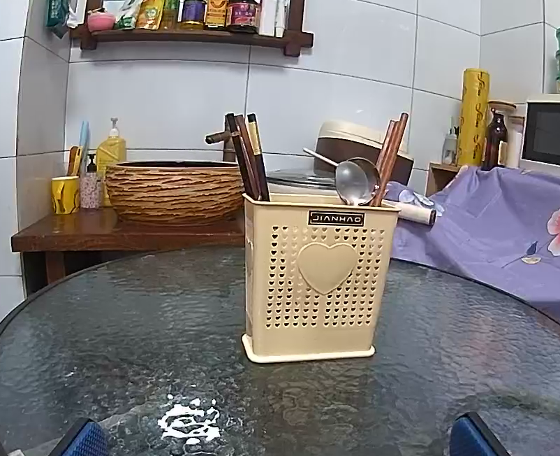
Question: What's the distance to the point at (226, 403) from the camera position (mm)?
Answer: about 334 millimeters

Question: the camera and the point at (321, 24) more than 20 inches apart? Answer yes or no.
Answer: yes

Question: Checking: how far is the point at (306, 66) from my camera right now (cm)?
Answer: about 139.5 centimeters

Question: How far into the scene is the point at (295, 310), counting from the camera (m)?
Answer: about 0.404 meters

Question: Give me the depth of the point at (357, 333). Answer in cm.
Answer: about 42.4 centimeters

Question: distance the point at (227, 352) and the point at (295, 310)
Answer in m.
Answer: about 0.086 meters

